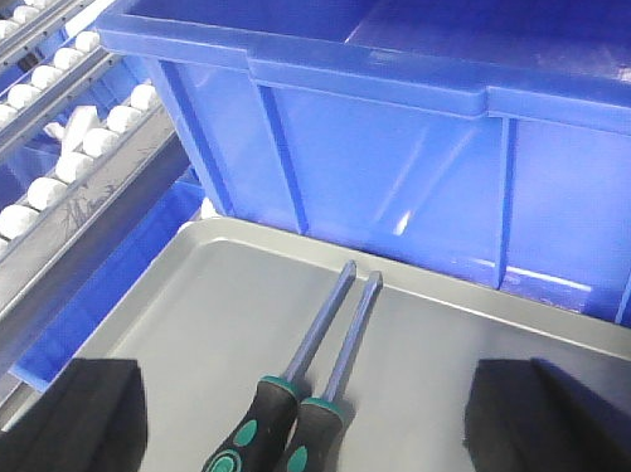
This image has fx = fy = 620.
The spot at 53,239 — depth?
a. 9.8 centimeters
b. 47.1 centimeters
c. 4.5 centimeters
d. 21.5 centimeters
b. 47.1 centimeters
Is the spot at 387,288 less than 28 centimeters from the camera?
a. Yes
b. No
b. No
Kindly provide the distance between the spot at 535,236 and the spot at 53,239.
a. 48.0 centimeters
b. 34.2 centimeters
b. 34.2 centimeters
